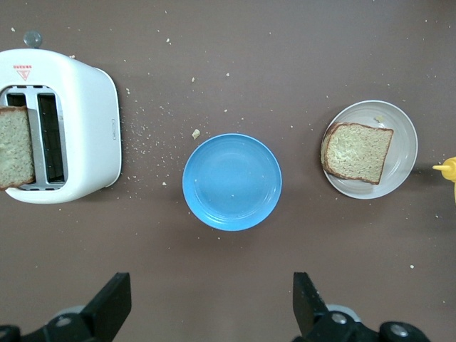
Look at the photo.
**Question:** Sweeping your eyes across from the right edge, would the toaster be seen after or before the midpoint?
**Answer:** after

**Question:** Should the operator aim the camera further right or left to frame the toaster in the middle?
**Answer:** left

